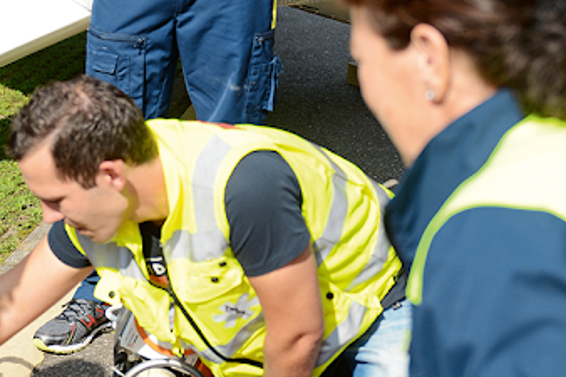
What is the longest dimension of the gray sleeve at [265, 213]? Answer in a sentence.
Answer:
The longest measurement of the gray sleeve at [265, 213] is around 0.21 m.
Depth to the gray sleeve at [265, 213], please. Answer in a sentence.
Answer:
In camera coordinates, the gray sleeve at [265, 213] has a depth of 1.96 m.
